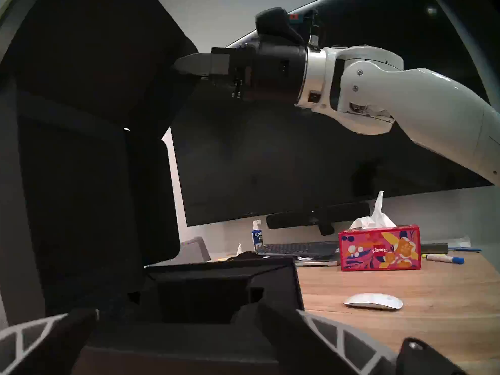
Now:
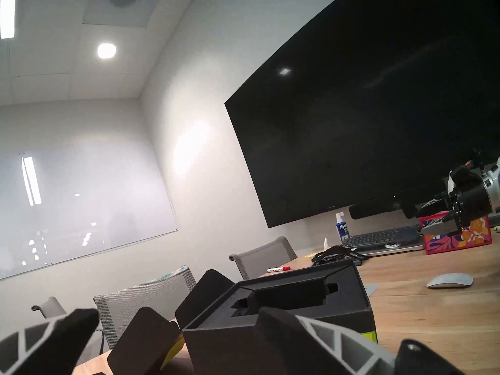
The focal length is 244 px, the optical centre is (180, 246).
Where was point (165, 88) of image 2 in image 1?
hidden
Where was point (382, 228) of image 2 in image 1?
[296, 240]
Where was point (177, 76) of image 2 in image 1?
hidden
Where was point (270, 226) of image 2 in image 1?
[189, 225]
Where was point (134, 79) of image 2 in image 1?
hidden
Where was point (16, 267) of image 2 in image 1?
out of view
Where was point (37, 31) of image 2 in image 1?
out of view
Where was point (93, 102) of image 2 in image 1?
hidden
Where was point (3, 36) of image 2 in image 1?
out of view
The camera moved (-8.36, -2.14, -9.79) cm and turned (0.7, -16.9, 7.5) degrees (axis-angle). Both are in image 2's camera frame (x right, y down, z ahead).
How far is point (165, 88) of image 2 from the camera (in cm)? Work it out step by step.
Same point in image 1: hidden, so can't triangulate
Estimated depth ≈ 243.8 cm
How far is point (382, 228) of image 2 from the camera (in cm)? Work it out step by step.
Same point in image 1: (296, 240)
Lens distortion: too large to triangulate
Estimated depth ≈ 113.8 cm
